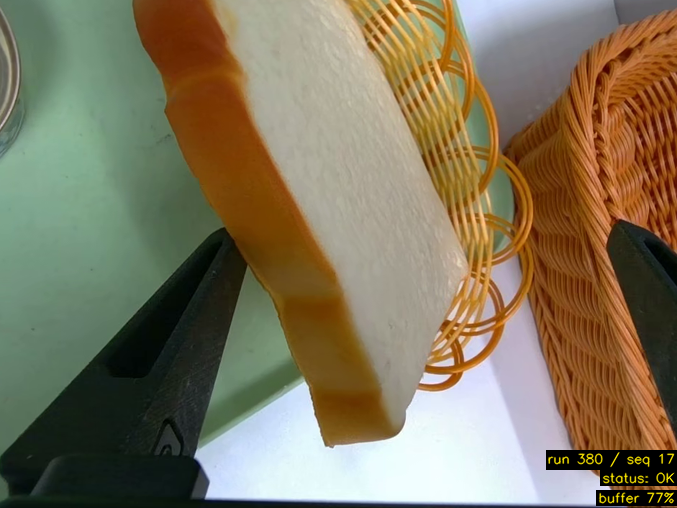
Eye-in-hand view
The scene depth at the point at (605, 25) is 30.8 cm.
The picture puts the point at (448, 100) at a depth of 18.5 cm.
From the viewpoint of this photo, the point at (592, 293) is 20.6 cm away.
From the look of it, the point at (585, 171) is 17.0 cm from the camera.
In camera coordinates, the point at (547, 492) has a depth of 28.9 cm.
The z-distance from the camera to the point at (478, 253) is 20.0 cm.
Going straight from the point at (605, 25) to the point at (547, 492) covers 32.1 cm.
